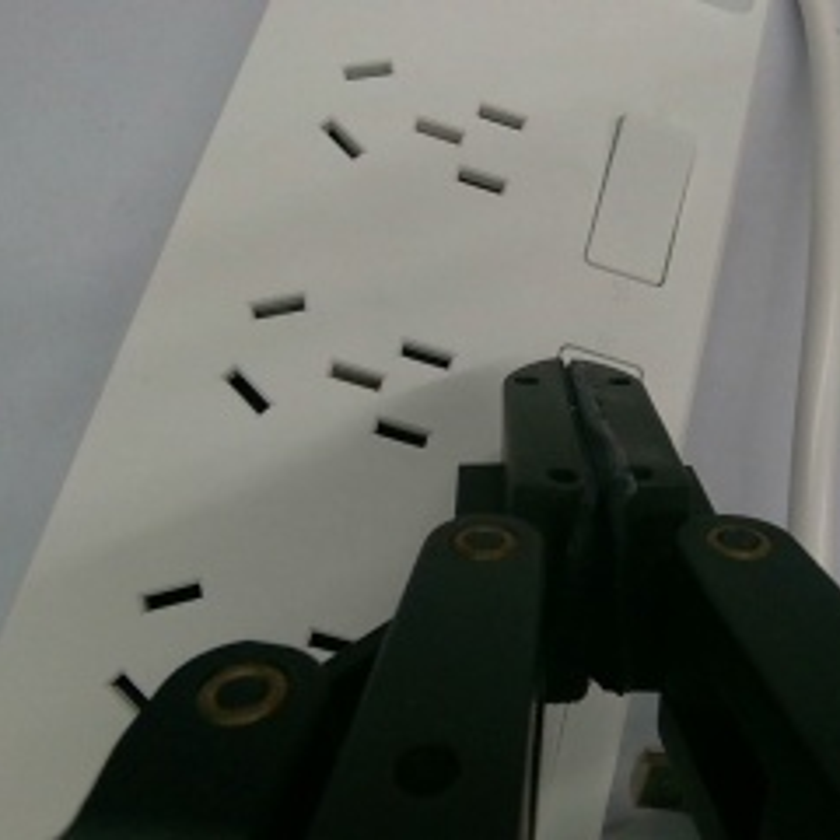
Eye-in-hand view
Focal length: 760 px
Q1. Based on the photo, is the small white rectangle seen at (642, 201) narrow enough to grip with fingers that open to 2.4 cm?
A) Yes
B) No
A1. A

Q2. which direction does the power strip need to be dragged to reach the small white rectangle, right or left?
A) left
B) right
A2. B

